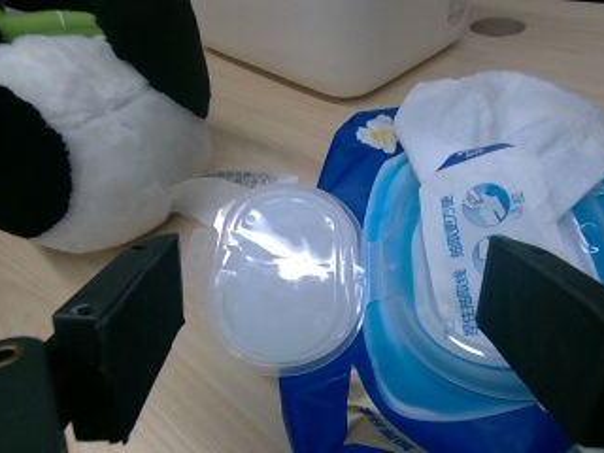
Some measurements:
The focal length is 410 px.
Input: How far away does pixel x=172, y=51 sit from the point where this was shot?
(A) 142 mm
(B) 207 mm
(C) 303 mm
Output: (B)
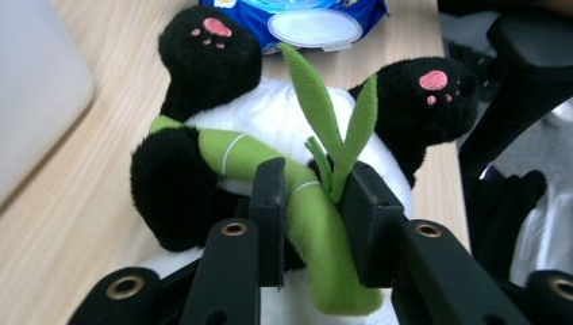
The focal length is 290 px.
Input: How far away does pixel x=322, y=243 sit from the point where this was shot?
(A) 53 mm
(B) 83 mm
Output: (B)
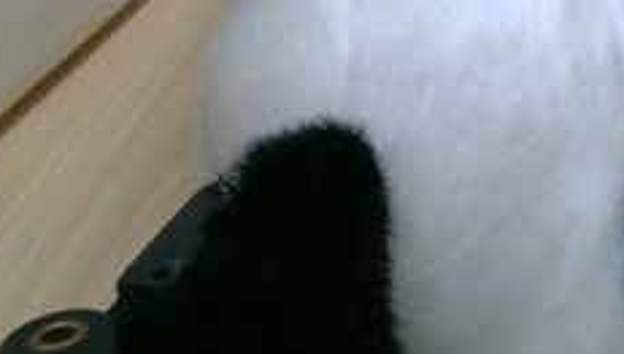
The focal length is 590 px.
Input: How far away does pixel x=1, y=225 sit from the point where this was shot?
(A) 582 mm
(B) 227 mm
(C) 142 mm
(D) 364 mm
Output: (B)
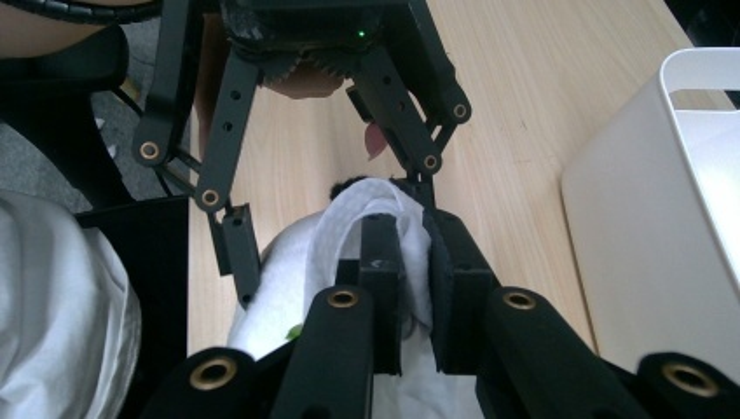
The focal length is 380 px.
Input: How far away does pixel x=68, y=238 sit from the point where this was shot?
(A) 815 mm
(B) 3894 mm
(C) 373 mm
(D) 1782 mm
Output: (C)
